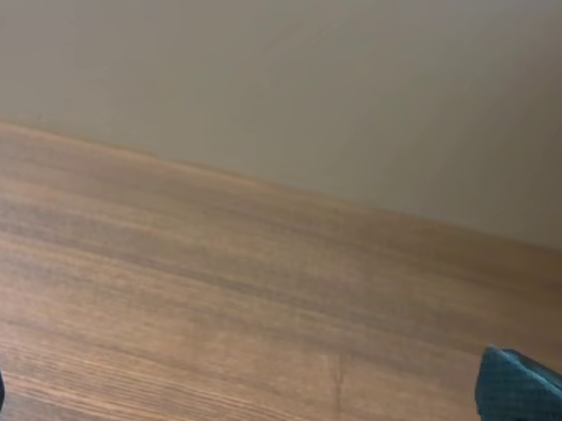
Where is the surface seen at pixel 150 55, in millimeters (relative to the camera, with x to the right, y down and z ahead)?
(-152, -181, 564)

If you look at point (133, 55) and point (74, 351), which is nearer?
point (74, 351)

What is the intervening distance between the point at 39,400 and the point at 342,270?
28.9 cm

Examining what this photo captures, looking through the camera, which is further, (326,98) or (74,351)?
(326,98)

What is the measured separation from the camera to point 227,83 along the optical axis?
22.60 inches

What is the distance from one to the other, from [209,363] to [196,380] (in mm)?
18

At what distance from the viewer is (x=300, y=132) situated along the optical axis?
1.958 feet

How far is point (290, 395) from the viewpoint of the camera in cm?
33.8

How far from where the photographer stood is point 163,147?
0.62 metres

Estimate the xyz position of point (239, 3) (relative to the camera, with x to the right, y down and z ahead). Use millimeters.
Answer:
(-45, -225, 529)

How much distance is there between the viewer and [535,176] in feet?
1.98

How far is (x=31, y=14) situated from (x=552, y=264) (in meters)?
0.68

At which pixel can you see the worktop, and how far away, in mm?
(225, 280), 430 mm

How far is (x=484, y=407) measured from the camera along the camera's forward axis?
9.9cm

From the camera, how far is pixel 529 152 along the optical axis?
23.14 inches

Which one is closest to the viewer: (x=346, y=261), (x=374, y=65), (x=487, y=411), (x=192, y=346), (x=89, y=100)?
(x=487, y=411)

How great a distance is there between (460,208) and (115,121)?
443 millimetres

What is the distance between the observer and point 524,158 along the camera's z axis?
23.33 inches
